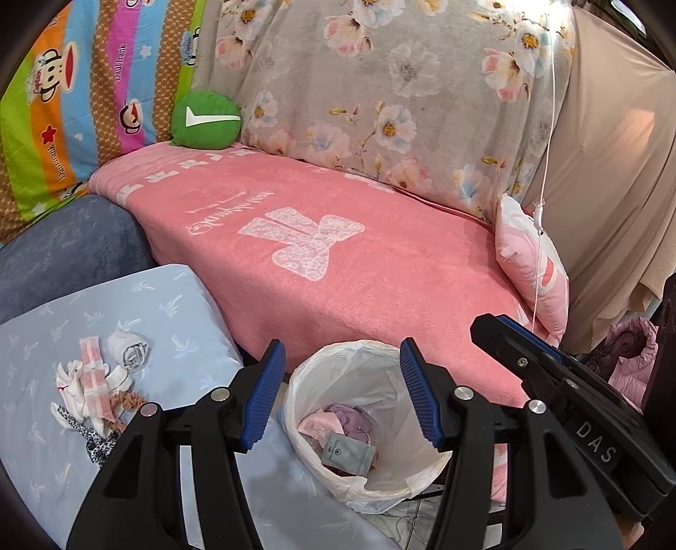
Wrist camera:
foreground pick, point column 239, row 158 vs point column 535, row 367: point column 535, row 367
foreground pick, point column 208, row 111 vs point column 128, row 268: point column 128, row 268
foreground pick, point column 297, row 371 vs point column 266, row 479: point column 266, row 479
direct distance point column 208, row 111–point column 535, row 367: 131 centimeters
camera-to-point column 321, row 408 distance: 47 centimeters
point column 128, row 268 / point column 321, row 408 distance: 68 centimeters
